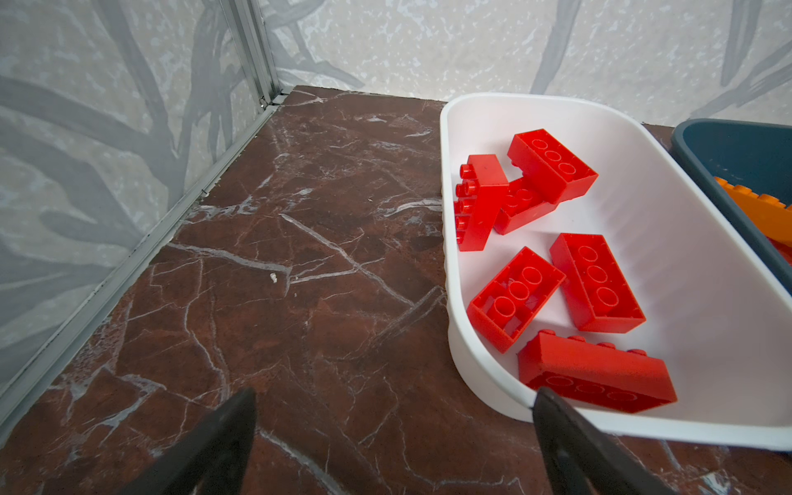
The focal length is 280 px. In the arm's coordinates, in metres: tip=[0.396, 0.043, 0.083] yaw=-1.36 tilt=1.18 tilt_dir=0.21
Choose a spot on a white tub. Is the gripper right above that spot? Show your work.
White tub: at (716, 305)
Spot straight below the gripper: (390, 443)
Gap right in the picture ≈ 0.185 m
Gap up in the picture ≈ 0.054 m
Picture right, in the arm's axes = (cos(yaw), sin(yaw)) = (cos(-1.36), sin(-1.36)) = (0.209, -0.978)
Picture up, in the arm's axes = (-sin(yaw), cos(yaw)) = (0.978, 0.209)
Move = gap right * picture right + gap up * picture up = 0.185 * (0.209, -0.978) + 0.054 * (0.978, 0.209) = (0.091, -0.170) m
Goal = tip + move = (0.396, 0.043) + (0.091, -0.170) = (0.487, -0.127) m
Length of the move = sqrt(0.091^2 + (-0.170)^2) = 0.193 m
Lined up (within 0.02 m)? 0.193 >= 0.02, so no
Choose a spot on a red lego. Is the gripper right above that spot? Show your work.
Red lego: at (501, 312)
Spot straight below the gripper: (390, 443)
Gap right in the picture ≈ 0.072 m
Gap up in the picture ≈ 0.062 m
Picture right, in the arm's axes = (cos(yaw), sin(yaw)) = (cos(-1.36), sin(-1.36)) = (0.209, -0.978)
Picture up, in the arm's axes = (-sin(yaw), cos(yaw)) = (0.978, 0.209)
Move = gap right * picture right + gap up * picture up = 0.072 * (0.209, -0.978) + 0.062 * (0.978, 0.209) = (0.076, -0.057) m
Goal = tip + move = (0.396, 0.043) + (0.076, -0.057) = (0.472, -0.014) m
Length of the move = sqrt(0.076^2 + (-0.057)^2) = 0.095 m
Lined up (within 0.02 m)? 0.095 >= 0.02, so no
